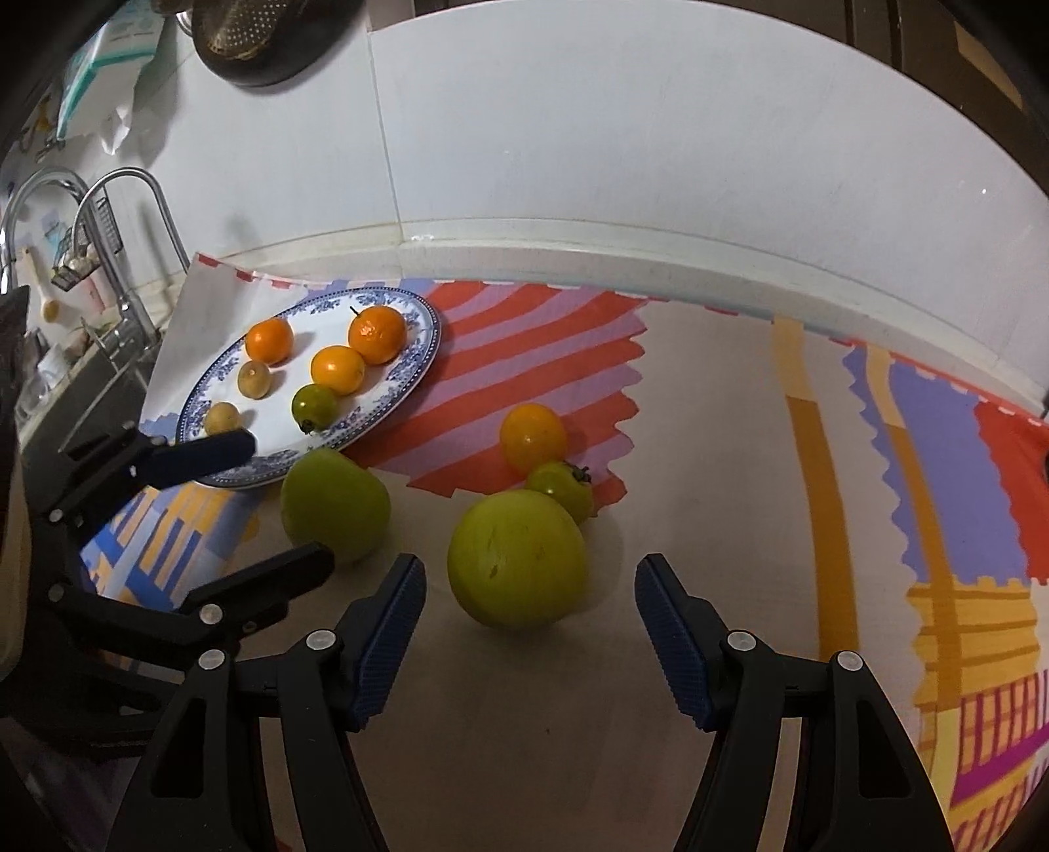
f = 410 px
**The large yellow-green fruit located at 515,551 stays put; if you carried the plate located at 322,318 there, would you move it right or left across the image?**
right

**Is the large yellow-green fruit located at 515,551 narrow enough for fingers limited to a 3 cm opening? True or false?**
false

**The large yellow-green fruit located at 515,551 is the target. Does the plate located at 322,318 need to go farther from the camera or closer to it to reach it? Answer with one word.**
closer

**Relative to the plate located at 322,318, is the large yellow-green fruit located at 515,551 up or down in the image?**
down

